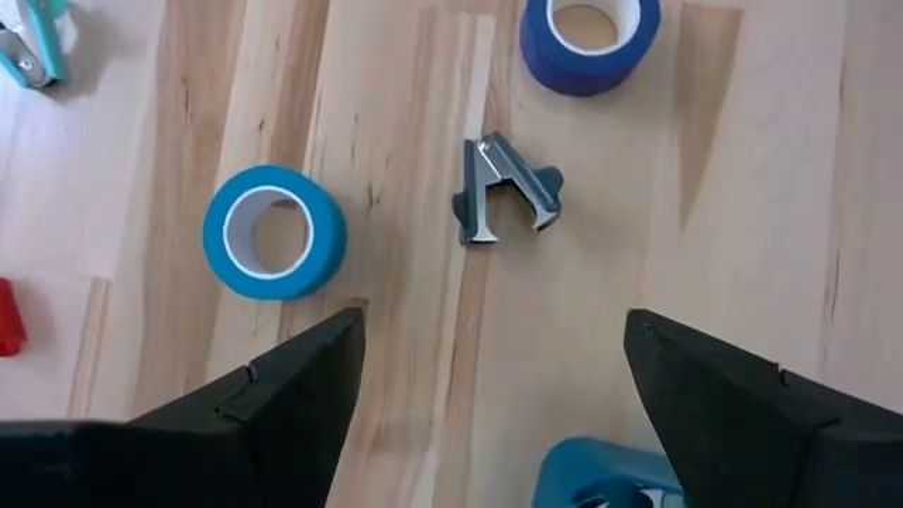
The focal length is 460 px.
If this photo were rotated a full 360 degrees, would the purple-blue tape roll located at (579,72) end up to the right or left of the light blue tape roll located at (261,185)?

right

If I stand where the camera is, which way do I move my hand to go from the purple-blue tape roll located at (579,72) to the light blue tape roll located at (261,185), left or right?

left

